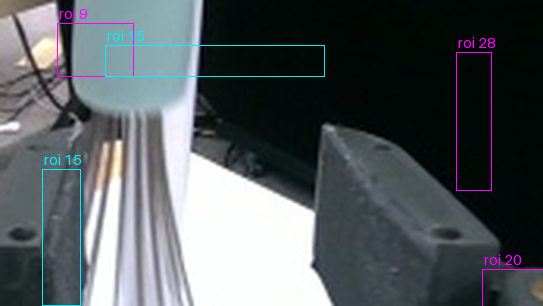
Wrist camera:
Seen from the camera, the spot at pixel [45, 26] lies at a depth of 2.257 meters.
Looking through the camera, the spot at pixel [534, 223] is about 0.755 meters away.
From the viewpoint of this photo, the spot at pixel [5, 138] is 1.823 meters away.
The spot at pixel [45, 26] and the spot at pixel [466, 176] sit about 1.839 meters from each other.
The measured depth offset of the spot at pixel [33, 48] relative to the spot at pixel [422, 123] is 1.442 meters.
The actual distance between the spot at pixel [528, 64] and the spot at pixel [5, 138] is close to 1.498 meters.
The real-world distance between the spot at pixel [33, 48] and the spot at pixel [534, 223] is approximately 1.873 meters.
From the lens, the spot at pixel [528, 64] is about 0.700 meters away.
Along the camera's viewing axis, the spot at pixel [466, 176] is 0.776 meters out.
